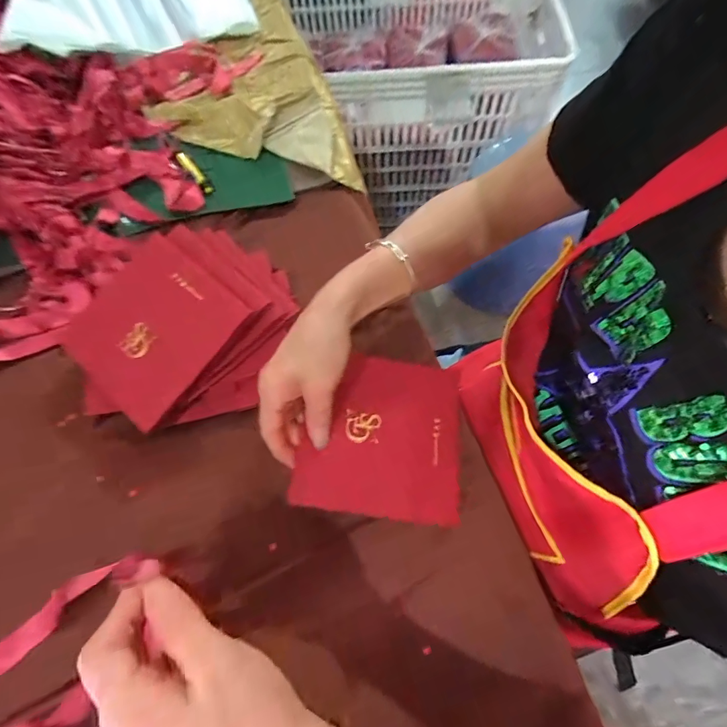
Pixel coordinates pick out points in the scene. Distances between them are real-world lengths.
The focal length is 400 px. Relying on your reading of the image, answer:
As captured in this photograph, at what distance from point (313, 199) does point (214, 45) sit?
0.306m

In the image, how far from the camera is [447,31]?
1057mm

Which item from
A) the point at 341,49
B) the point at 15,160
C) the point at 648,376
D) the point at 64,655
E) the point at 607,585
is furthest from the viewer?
the point at 341,49

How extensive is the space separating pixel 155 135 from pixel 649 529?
64.3cm

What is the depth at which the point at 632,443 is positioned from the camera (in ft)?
0.938

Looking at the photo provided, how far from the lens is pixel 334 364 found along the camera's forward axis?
29.6 centimetres

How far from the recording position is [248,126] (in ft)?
1.655

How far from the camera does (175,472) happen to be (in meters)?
0.359

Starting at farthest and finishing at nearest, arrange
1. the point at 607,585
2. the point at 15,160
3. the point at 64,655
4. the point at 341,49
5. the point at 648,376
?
1. the point at 341,49
2. the point at 15,160
3. the point at 64,655
4. the point at 607,585
5. the point at 648,376

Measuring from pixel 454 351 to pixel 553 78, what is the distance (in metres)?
0.609

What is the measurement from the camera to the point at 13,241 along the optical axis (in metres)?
0.450

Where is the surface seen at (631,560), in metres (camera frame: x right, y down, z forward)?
(0.155, 0.114, 0.229)

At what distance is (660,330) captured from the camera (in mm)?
206

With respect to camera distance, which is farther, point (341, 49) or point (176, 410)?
point (341, 49)

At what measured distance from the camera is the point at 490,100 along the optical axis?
2.633ft

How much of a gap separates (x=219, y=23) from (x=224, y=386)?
1.222 metres

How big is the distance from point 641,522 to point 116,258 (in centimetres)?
50.6

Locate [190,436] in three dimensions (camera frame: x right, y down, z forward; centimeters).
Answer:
(-16.1, 6.8, 36.8)

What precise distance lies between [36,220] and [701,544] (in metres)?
0.638

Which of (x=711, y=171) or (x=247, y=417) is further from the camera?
(x=247, y=417)

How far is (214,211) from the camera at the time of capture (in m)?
0.463

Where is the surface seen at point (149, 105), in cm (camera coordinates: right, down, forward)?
(-28.9, -34.7, 53.3)

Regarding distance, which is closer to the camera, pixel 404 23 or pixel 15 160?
pixel 15 160
